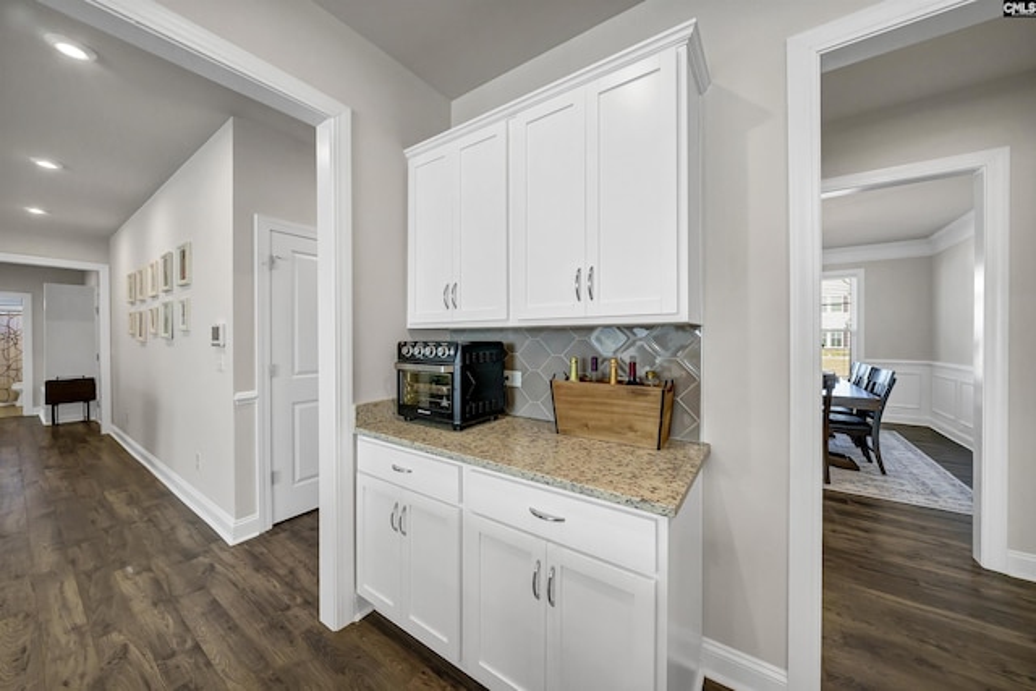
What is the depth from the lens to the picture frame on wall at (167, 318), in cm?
355.2
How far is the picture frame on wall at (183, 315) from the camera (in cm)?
321.3
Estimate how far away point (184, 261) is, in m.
3.182
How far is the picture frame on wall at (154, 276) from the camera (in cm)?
387.1
